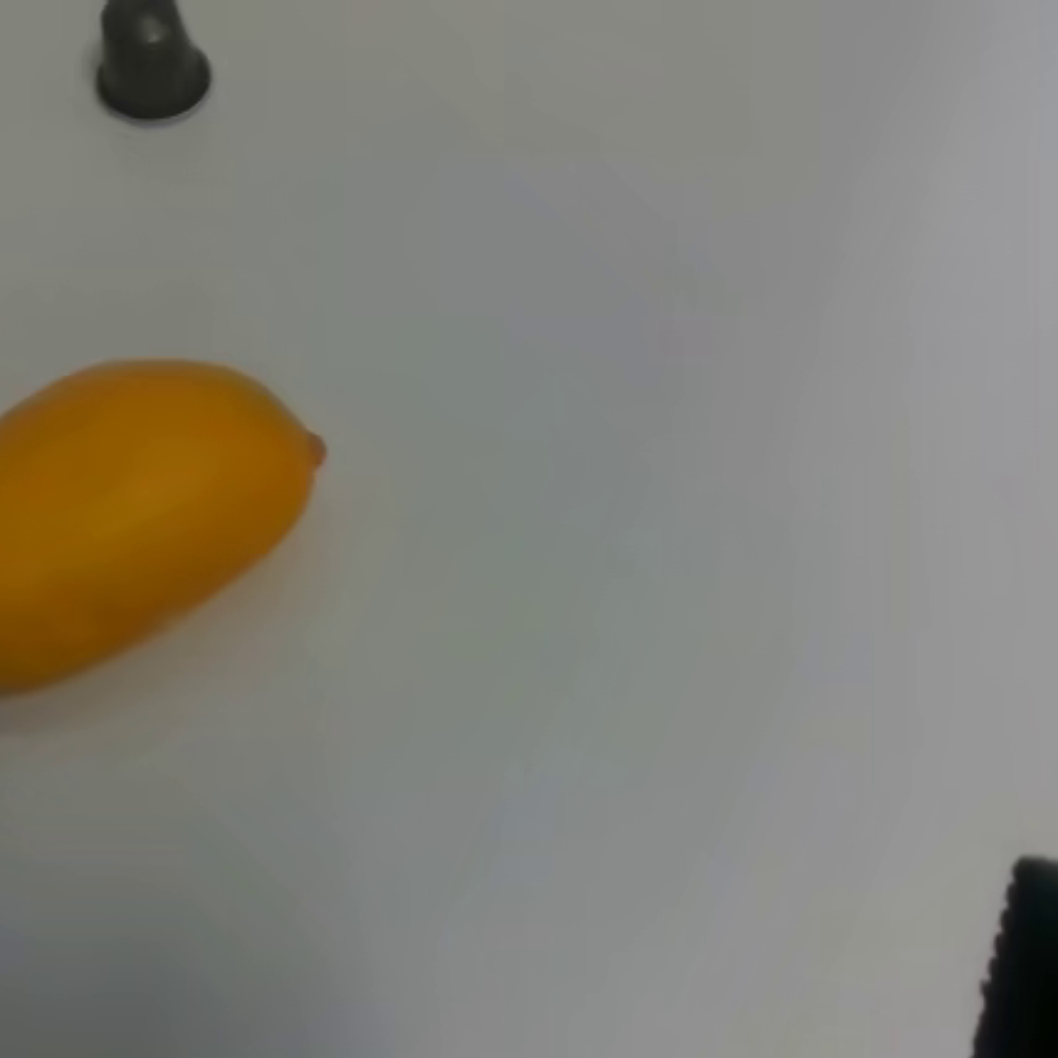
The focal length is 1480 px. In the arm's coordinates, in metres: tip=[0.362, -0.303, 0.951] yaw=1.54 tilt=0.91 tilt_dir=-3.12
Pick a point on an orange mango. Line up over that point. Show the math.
Orange mango: at (70, 520)
Where the gripper would land: below the picture
Gap right in the picture: about -0.076 m
Gap up in the picture: about 0.152 m
Picture right, in the arm's axes = (cos(yaw), sin(yaw)) = (cos(1.54), sin(1.54)) = (0.031, 1.000)
Picture up, in the arm's axes = (-sin(yaw), cos(yaw)) = (-1.000, 0.031)
Move = gap right * picture right + gap up * picture up = -0.076 * (0.031, 1.000) + 0.152 * (-1.000, 0.031) = (-0.154, -0.071) m
Goal = tip + move = (0.362, -0.303) + (-0.154, -0.071) = (0.208, -0.374) m
Distance to move = sqrt((-0.154)^2 + (-0.071)^2) = 0.170 m
Already lined up (within 0.02 m)? 0.170 >= 0.02, so no
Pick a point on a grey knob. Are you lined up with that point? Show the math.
Grey knob: at (152, 60)
Where the gripper would land: below the picture
Gap right in the picture: about -0.071 m
Gap up in the picture: about 0.326 m
Picture right, in the arm's axes = (cos(yaw), sin(yaw)) = (cos(1.54), sin(1.54)) = (0.031, 1.000)
Picture up, in the arm's axes = (-sin(yaw), cos(yaw)) = (-1.000, 0.031)
Move = gap right * picture right + gap up * picture up = -0.071 * (0.031, 1.000) + 0.326 * (-1.000, 0.031) = (-0.328, -0.061) m
Goal = tip + move = (0.362, -0.303) + (-0.328, -0.061) = (0.034, -0.364) m
Distance to move = sqrt((-0.328)^2 + (-0.061)^2) = 0.334 m
Lined up (within 0.02 m)? 0.334 >= 0.02, so no
